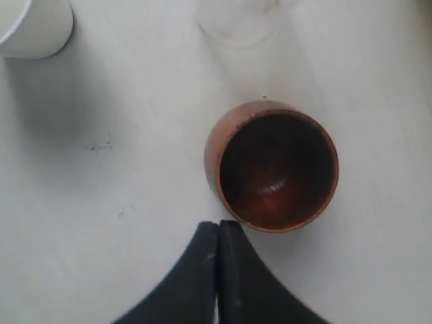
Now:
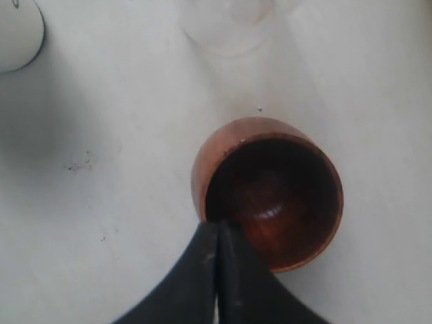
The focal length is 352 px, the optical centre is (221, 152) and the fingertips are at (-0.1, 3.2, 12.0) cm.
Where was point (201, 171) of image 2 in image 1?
[215, 145]
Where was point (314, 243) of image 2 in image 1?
[311, 208]
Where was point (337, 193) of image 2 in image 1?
[333, 161]
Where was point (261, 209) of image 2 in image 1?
[265, 185]
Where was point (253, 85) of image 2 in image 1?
[259, 75]
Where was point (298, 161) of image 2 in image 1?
[299, 138]
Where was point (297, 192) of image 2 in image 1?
[297, 169]
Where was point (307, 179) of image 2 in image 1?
[306, 155]
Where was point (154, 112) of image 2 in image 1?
[169, 99]
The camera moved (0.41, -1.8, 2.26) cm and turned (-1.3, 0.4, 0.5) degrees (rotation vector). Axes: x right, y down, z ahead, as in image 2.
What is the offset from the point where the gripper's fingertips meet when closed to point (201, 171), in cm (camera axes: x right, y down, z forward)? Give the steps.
Same point in image 1: (215, 145)
Lens distortion: small
Corrected for the turn = (215, 145) rotated by (1.3, -0.4, -0.5) degrees = (212, 137)
Disparity in y = 137 - 171 = -34 px
Pixels from centre = 137 - 152 = -15 px
Depth = (focal length × move down - pixels from centre × move ahead) / disparity = (352 × (-1.8) - (-15) × 2.26) / (-34) = (-633.6 - (-33.9)) / (-34) = -599.7 / (-34) = 17.6 cm
Right of the camera = (x - centre x) × depth / focal length = (201 - 221) × 17.6 / 352 = -1.0 cm
Down from the camera = (y - centre y) × depth / focal length = (171 - 152) × 17.6 / 352 = 1.0 cm
From the fingertips = (right, down, depth) - fingertips = (-1.0, 1.0, 17.6) - (-0.1, 3.2, 12.0) = (-0.9, -2.2, 5.6) cm
Between the fingers? no
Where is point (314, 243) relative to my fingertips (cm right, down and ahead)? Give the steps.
Same point in image 1: (311, 208)
Lens distortion: small
Corrected for the turn = (311, 208) rotated by (1.3, -0.4, -0.5) degrees = (309, 199)
Disparity in y = 199 - 243 = -44 px
Pixels from centre = 199 - 152 = 47 px
Depth = (focal length × move down - pixels from centre × move ahead) / disparity = (352 × (-1.8) - 47 × 2.26) / (-44) = (-633.6 - 106.22) / (-44) = -739.82 / (-44) = 16.8 cm
Right of the camera = (x - centre x) × depth / focal length = (314 - 221) × 16.8 / 352 = 4.4 cm
Down from the camera = (y - centre y) × depth / focal length = (243 - 152) × 16.8 / 352 = 4.3 cm
From the fingertips = (right, down, depth) - fingertips = (4.4, 4.3, 16.8) - (-0.1, 3.2, 12.0) = (4.5, 1.1, 4.8) cm
Between the fingers? no
